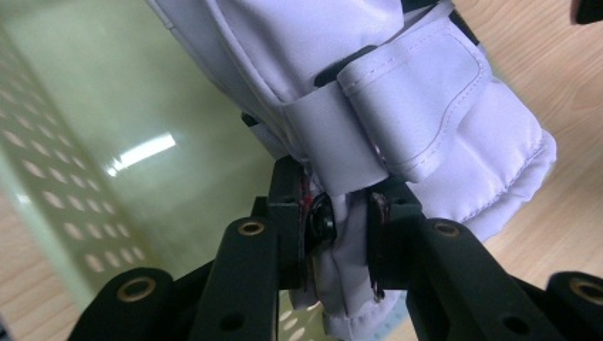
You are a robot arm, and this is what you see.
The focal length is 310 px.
A straight line from the strap @ (398, 107) to point (414, 299) would be 4.7 cm long.
The vector from point (551, 223) to the green basket floor @ (107, 121) has a length of 32.7 cm.
Weighing the strap @ (398, 107) against the green basket floor @ (107, 121) for camera distance, the nearer is the strap.
The distance between the lens and point (53, 277) is 16.6 cm.
